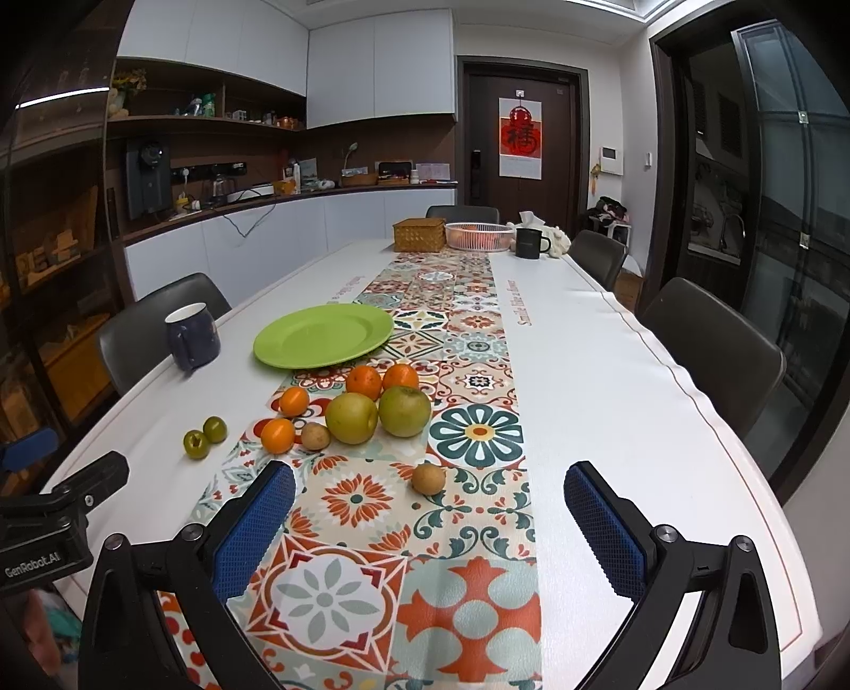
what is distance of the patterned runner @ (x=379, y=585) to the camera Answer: 183 mm
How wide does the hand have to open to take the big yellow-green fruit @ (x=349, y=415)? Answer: 48 mm
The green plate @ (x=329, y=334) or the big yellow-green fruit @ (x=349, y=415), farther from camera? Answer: the green plate
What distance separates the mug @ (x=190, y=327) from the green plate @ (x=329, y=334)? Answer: 229 mm
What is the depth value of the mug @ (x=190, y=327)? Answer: 398 mm
